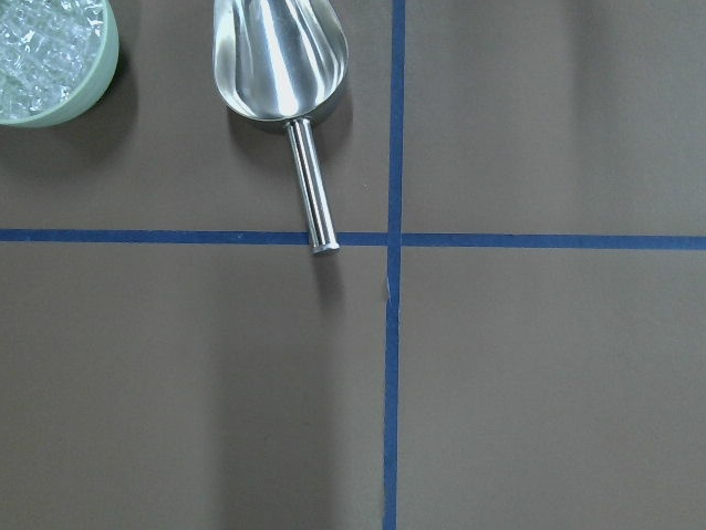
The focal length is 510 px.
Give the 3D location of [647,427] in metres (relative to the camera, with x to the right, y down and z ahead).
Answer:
(0.213, 0.117, 0.368)

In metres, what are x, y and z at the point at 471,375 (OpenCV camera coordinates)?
(0.088, 0.082, 0.378)

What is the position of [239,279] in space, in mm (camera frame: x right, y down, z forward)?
(-87, 11, 392)

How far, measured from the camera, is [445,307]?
382 mm

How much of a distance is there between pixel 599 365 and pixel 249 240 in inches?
10.87

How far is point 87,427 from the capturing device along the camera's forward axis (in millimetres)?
392

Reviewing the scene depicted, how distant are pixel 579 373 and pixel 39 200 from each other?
0.435 meters

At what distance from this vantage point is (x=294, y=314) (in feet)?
1.274

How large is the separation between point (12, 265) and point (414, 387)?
0.328 metres

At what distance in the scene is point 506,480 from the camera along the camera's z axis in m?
0.372

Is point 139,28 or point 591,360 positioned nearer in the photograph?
point 591,360

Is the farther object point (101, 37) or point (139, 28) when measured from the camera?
point (139, 28)

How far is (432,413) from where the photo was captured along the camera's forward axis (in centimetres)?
37.8

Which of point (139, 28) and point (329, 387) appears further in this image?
point (139, 28)

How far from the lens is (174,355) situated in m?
0.391

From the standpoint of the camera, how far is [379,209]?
0.389 metres

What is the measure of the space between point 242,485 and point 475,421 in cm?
17.9

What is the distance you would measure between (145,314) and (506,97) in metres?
0.323

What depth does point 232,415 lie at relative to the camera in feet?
1.266

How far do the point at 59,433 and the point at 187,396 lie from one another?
0.104 metres

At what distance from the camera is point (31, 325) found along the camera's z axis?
0.399 metres
